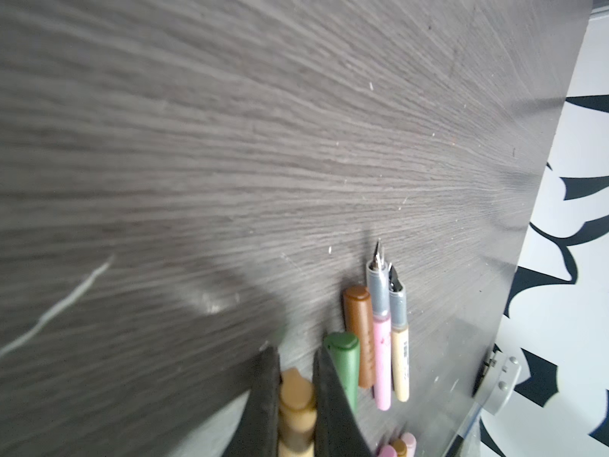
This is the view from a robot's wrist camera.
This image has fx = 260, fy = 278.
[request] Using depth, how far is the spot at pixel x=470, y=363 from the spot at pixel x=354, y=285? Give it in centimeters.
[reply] 40.7 centimeters.
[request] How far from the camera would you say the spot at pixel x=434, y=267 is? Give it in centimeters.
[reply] 20.1 centimeters.
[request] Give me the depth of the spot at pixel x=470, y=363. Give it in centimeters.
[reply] 41.6 centimeters.
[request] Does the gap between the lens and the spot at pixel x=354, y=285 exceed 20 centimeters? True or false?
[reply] False.
